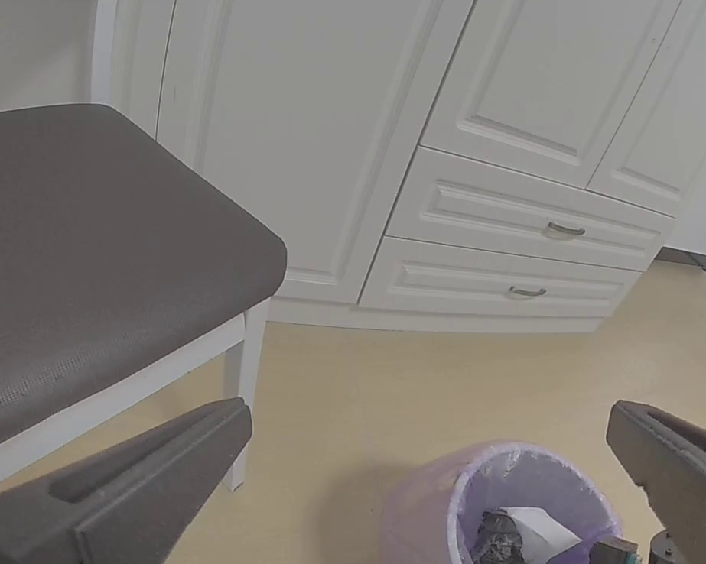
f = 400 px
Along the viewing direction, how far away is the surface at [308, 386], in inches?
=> 29.6 inches
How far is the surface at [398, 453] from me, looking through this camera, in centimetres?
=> 68.3 centimetres
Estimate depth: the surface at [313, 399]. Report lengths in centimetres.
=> 73.1 centimetres
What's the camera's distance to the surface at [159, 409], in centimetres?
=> 62.9 centimetres
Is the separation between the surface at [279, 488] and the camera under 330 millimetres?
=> No
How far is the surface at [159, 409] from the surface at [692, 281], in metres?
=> 2.467 metres
